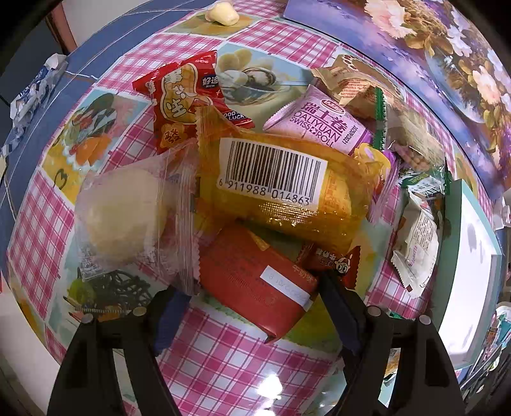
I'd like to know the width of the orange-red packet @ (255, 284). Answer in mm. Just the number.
42
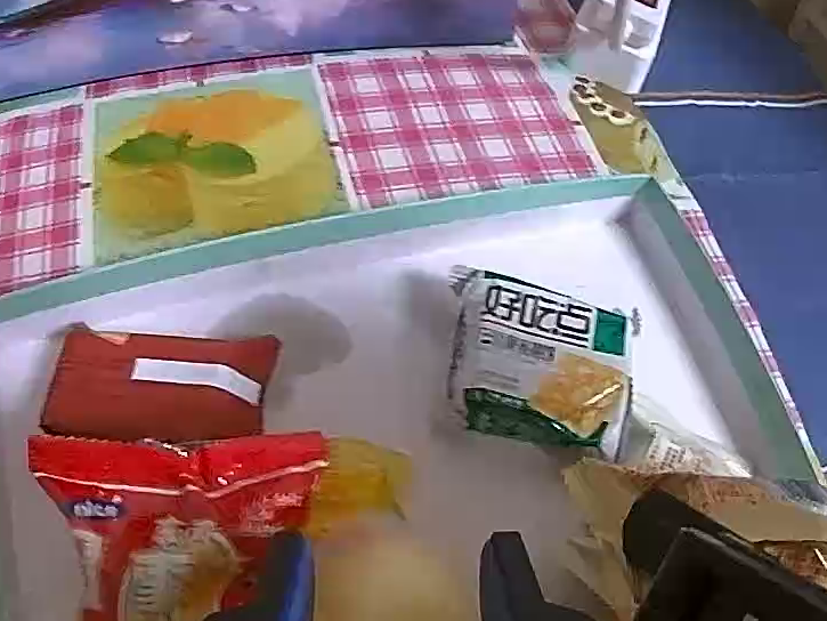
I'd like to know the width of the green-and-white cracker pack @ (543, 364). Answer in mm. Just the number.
65
